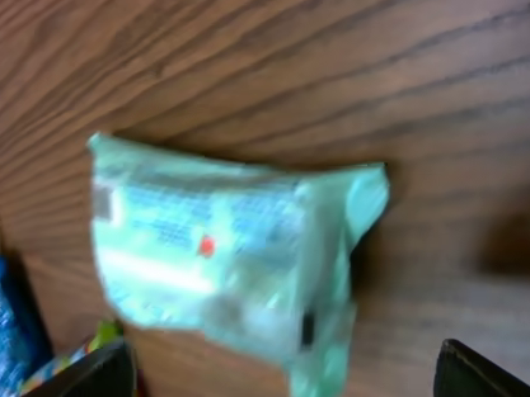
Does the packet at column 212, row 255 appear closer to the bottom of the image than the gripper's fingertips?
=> no
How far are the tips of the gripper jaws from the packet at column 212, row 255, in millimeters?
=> about 38 mm
